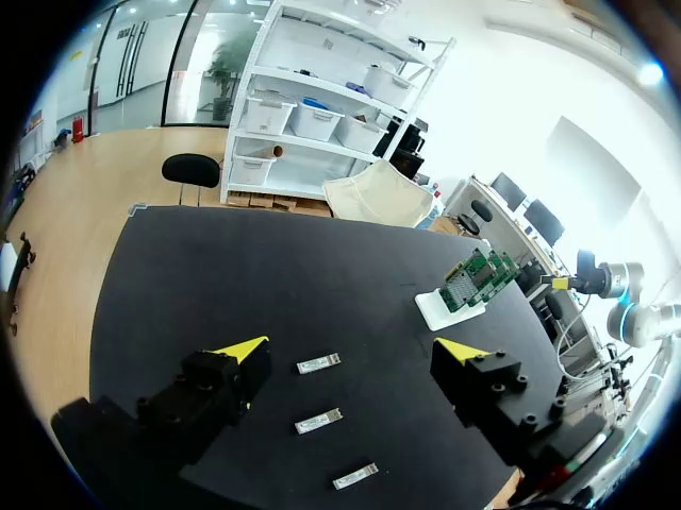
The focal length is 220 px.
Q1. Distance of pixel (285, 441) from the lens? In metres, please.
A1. 0.173 metres

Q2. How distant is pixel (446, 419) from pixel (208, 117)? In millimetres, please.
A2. 3566 millimetres

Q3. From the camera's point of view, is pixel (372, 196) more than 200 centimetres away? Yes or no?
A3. no

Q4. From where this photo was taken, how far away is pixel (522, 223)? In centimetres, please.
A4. 228.7 centimetres

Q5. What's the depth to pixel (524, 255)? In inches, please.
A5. 94.2 inches

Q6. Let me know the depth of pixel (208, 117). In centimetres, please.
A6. 212.9 centimetres

